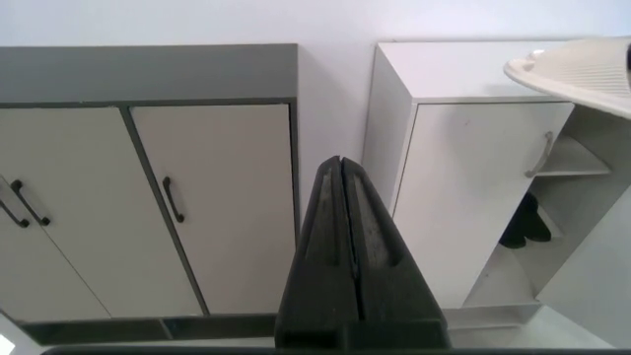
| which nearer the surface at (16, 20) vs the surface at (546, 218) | the surface at (16, 20) |
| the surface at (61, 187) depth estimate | 52.0 centimeters |
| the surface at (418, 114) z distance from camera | 46.3 centimeters |
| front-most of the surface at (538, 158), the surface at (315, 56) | the surface at (538, 158) |
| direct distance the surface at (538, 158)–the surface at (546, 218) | 37.7 centimeters |
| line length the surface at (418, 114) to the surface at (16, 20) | 74.3 centimeters |
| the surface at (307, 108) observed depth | 73.5 centimeters |
